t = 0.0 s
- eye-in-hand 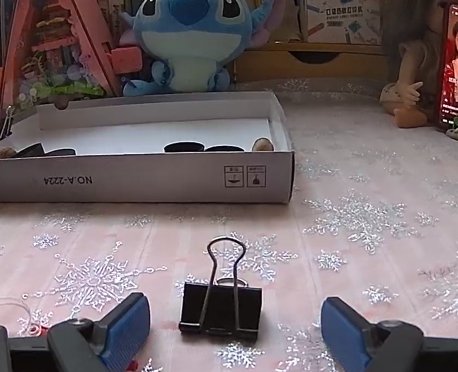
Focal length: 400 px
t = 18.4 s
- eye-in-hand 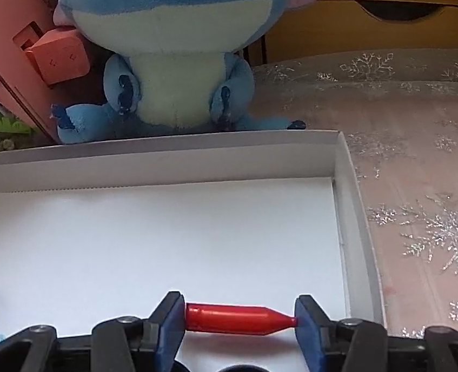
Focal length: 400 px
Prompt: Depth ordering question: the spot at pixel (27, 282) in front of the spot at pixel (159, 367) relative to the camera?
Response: no

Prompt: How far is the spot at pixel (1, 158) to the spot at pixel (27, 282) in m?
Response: 0.105 m

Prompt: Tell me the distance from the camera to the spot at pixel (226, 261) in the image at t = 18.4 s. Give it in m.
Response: 0.200 m

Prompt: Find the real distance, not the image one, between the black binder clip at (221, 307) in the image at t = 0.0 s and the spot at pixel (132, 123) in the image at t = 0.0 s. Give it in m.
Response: 0.356 m

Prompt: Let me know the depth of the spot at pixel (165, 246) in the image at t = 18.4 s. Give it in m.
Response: 0.212 m

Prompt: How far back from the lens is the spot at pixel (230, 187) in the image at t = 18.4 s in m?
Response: 0.240 m

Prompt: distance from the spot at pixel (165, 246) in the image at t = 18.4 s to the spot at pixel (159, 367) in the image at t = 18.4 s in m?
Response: 0.121 m

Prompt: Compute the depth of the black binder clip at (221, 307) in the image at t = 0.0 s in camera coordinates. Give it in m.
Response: 0.160 m

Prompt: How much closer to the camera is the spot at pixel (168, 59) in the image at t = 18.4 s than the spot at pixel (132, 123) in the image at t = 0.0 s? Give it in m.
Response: 0.246 m

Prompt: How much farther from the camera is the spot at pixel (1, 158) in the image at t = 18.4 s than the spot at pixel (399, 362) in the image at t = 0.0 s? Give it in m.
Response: 0.187 m

